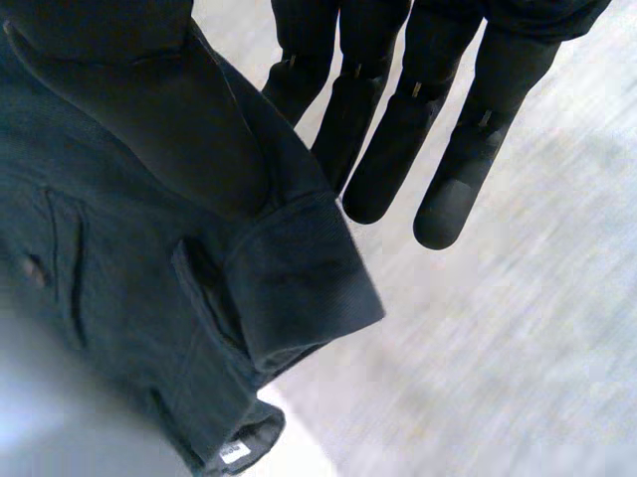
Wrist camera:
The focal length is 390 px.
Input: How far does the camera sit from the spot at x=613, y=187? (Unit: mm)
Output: 515 mm.
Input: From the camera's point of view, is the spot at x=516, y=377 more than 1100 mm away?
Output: No.
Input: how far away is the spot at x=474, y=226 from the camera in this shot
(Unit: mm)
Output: 540 mm.
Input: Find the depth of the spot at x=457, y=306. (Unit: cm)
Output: 53.3 cm.
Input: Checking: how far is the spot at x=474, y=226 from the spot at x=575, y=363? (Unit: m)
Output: 0.215 m.
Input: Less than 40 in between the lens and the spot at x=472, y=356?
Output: Yes.
